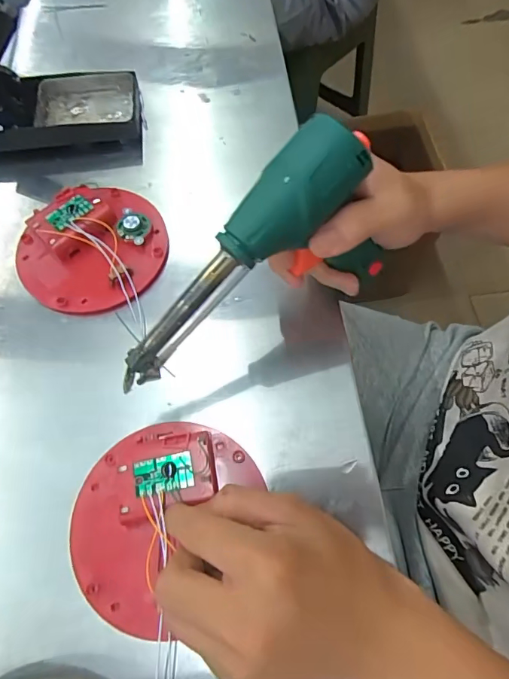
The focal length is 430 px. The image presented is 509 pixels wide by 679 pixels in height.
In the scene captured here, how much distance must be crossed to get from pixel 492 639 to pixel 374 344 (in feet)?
0.869

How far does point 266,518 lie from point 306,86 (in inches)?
43.10

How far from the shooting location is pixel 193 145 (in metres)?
0.410

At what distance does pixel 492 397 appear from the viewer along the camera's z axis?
1.200 ft

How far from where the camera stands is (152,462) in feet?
0.876

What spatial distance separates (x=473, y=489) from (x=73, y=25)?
66.8 cm

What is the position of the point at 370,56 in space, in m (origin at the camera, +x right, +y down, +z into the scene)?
(0.292, -0.715, 1.084)

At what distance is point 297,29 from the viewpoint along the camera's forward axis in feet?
2.809

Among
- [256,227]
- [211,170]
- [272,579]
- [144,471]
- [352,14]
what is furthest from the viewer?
[352,14]

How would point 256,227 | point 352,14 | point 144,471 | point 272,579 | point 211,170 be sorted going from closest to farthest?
point 272,579 → point 256,227 → point 144,471 → point 211,170 → point 352,14

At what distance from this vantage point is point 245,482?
279 mm

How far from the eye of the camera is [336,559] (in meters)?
0.204

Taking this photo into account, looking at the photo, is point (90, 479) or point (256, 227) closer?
point (256, 227)

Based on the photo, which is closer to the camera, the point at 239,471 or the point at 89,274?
the point at 239,471

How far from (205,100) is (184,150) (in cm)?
7.8

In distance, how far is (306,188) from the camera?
0.219 metres

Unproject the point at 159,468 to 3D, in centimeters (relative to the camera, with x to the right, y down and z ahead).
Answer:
(-5.9, 8.0, 26.5)

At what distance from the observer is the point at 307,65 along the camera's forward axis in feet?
3.156

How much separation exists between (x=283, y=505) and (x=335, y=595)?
5.0 centimetres

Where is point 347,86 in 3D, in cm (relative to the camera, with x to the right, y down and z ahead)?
(27.8, -75.4, 127.9)

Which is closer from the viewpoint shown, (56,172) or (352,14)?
(56,172)

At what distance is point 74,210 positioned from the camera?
0.354 m

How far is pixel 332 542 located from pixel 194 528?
0.069m
